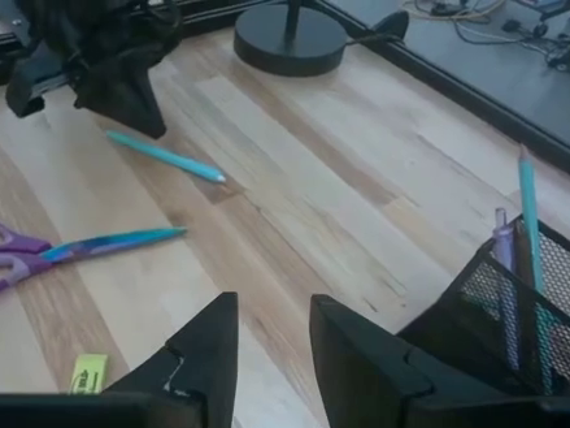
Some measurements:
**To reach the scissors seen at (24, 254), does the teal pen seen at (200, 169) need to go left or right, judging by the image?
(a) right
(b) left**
b

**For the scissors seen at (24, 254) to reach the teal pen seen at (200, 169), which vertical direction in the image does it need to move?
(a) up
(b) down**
a

